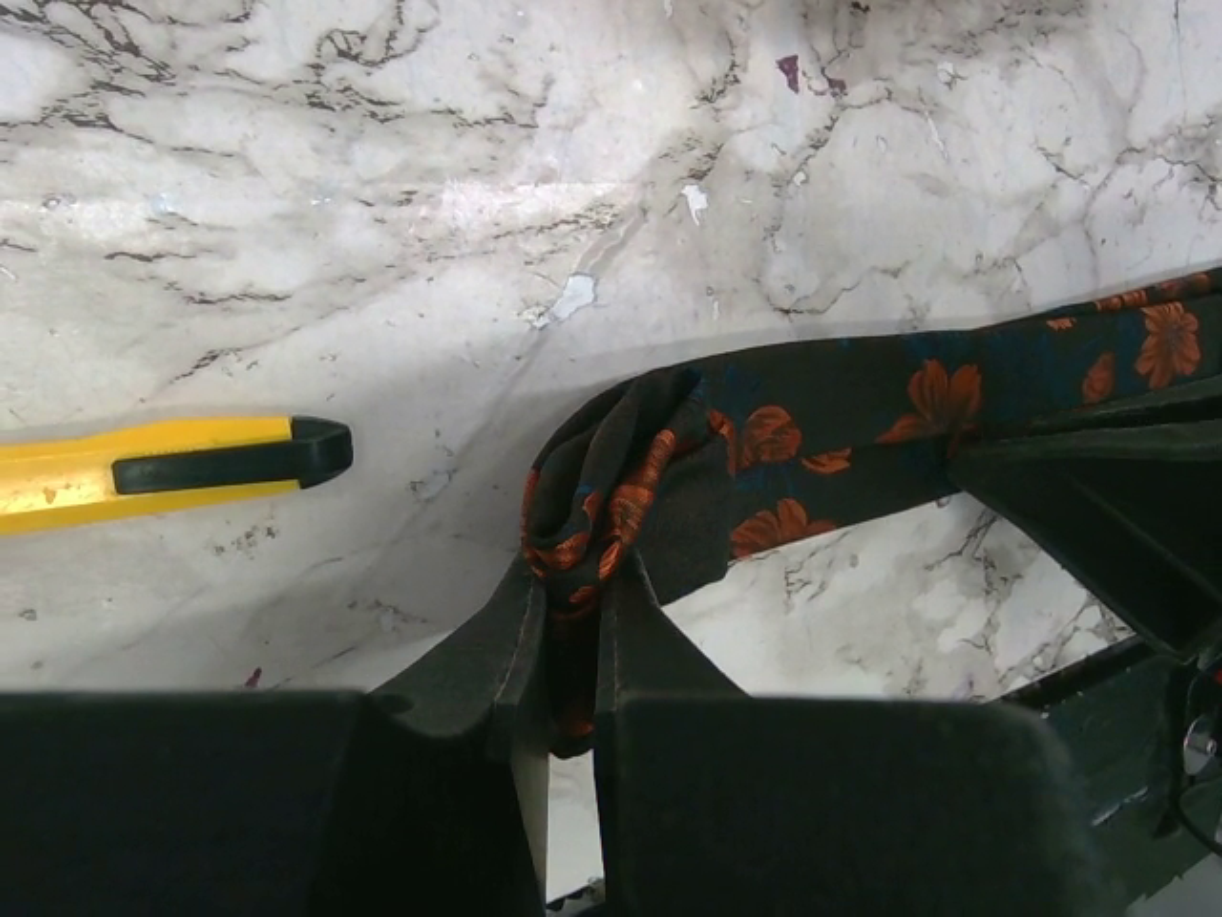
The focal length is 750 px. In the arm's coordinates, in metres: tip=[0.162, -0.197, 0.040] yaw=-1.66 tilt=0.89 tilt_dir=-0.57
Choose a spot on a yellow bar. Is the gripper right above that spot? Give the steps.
Yellow bar: pixel (58, 486)
Spot straight below the gripper: (524, 535)
Error right in the picture ≈ -0.086 m
Error up in the picture ≈ 0.019 m
Picture right, in the arm's axes = (cos(yaw), sin(yaw)) = (cos(-1.66), sin(-1.66)) = (-0.089, -0.996)
Picture up, in the arm's axes = (-sin(yaw), cos(yaw)) = (0.996, -0.089)
Move = error right × picture right + error up × picture up = -0.086 × (-0.089, -0.996) + 0.019 × (0.996, -0.089) = (0.027, 0.084) m
Target = tip + move = (0.162, -0.197) + (0.027, 0.084) = (0.189, -0.113) m
Distance to move = √(0.027² + 0.084²) = 0.088 m
Lined up (within 0.02 m)? 0.088 ≥ 0.02, so no
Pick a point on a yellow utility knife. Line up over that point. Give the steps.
Yellow utility knife: pixel (163, 467)
Spot straight below the gripper: (524, 535)
Error right in the picture ≈ -0.071 m
Error up in the picture ≈ 0.022 m
Picture right, in the arm's axes = (cos(yaw), sin(yaw)) = (cos(-1.66), sin(-1.66)) = (-0.089, -0.996)
Picture up, in the arm's axes = (-sin(yaw), cos(yaw)) = (0.996, -0.089)
Move = error right × picture right + error up × picture up = -0.071 × (-0.089, -0.996) + 0.022 × (0.996, -0.089) = (0.028, 0.069) m
Target = tip + move = (0.162, -0.197) + (0.028, 0.069) = (0.190, -0.128) m
Distance to move = √(0.028² + 0.069²) = 0.074 m
Lined up before moving (within 0.02 m)? 0.074 ≥ 0.02, so no
